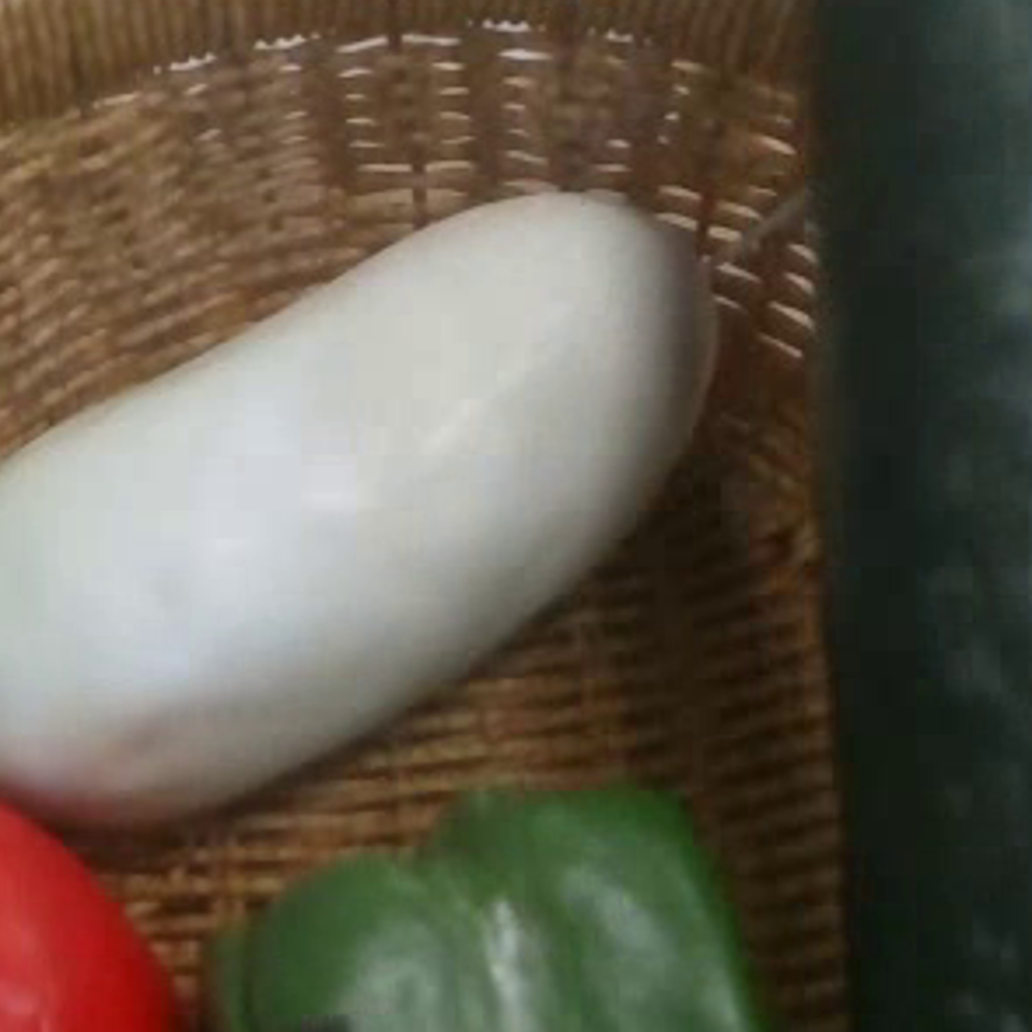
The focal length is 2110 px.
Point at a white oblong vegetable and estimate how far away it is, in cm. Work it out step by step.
Pixel: (229, 568)
Endpoints: (215, 350), (407, 704)
Apparent size = √((407 - 215)² + (704 - 350)²) = 403 px
Actual size ≈ 5.4 cm
Depth = focal length × actual size / apparent size = 2110 × 5.4 / 403 = 28.3 cm
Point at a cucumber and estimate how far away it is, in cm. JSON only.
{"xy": [991, 194], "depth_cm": 22.3}
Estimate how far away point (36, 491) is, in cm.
27.4
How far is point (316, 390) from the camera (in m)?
0.275
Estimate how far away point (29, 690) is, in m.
0.270
